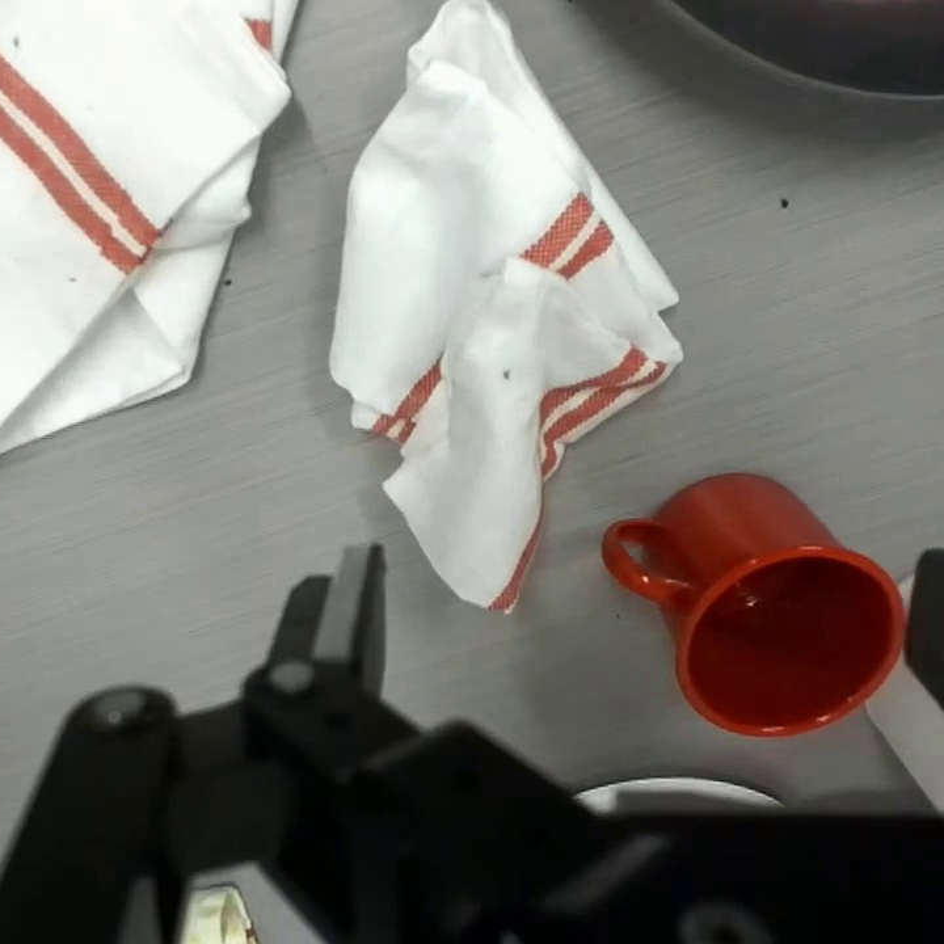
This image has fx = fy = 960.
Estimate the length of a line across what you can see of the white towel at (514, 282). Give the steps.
Real size ≈ 12.5 cm
Endpoints: (347, 388), (623, 214)
Apparent size = √((623 − 347)² + (388 − 214)²) = 326 px
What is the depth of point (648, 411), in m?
0.416
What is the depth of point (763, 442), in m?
0.425
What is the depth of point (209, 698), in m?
0.469
